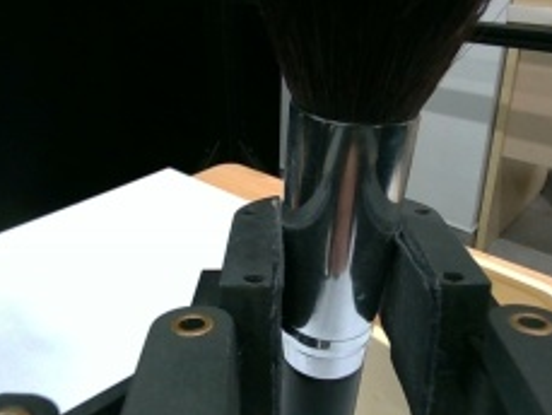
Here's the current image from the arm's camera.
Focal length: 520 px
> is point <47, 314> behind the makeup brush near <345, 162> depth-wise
Yes.
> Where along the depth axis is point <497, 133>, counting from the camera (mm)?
1407 millimetres.
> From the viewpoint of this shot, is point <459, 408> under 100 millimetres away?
Yes.
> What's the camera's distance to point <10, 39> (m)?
1.268 metres.
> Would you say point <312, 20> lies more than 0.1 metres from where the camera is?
No.
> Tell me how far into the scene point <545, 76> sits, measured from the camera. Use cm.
128.7 centimetres.
